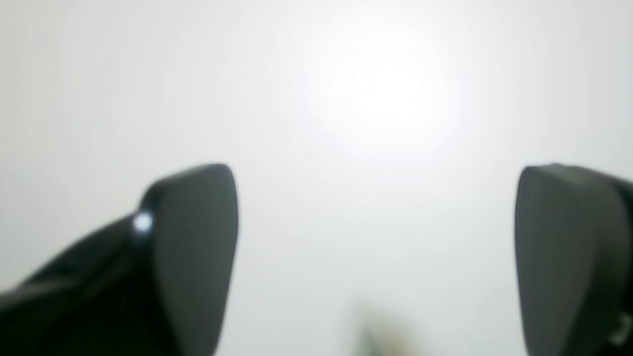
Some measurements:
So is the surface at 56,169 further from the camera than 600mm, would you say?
no
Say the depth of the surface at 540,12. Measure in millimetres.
175mm
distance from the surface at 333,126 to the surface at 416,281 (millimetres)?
71mm
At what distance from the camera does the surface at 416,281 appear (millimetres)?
179mm
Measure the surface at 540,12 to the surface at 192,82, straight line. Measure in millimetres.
151mm
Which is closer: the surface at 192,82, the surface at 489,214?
the surface at 489,214
